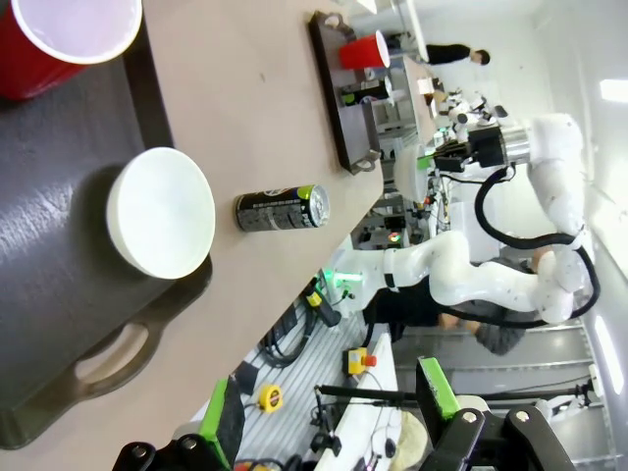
From the camera, how far is point (339, 280)? -> Its depth is about 38.1 inches.
In this picture, how far from the camera is the can at (283, 209)? -> 16.2 inches or so.
how much farther is point (340, 412) compared to point (264, 200) -> Point (340, 412) sits 24.9 inches further back.
Which has the larger depth value, point (271, 444) or point (220, 107)? -> Point (271, 444) is more distant.
